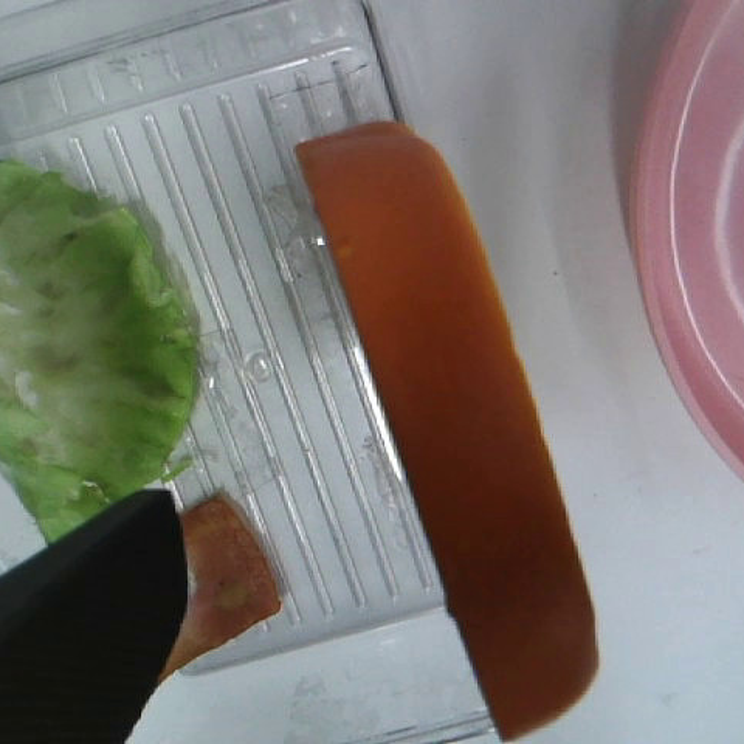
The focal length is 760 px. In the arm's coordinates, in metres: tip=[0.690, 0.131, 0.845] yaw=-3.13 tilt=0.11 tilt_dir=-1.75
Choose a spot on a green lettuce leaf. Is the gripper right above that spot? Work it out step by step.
Green lettuce leaf: pixel (79, 388)
Where the gripper would land: (478, 539)
Offset right in the picture ≈ -0.109 m
Offset up in the picture ≈ -0.011 m (measured parallel to the ground, though from here the point appears above the landing spot)
Picture right, in the arm's axes = (cos(yaw), sin(yaw)) = (cos(-3.13), sin(-3.13)) = (-1.000, -0.012)
Picture up, in the arm's axes = (-sin(yaw), cos(yaw)) = (0.012, -1.000)
Move = offset right * picture right + offset up * picture up = -0.109 * (-1.000, -0.012) + (-0.011) * (0.012, -1.000) = (0.109, 0.012) m
Target = tip + move = (0.690, 0.131) + (0.109, 0.012) = (0.799, 0.143) m
Distance to move = sqrt(0.109^2 + 0.012^2) = 0.110 m
Lined up (within 0.02 m)? 0.110 >= 0.02, so no
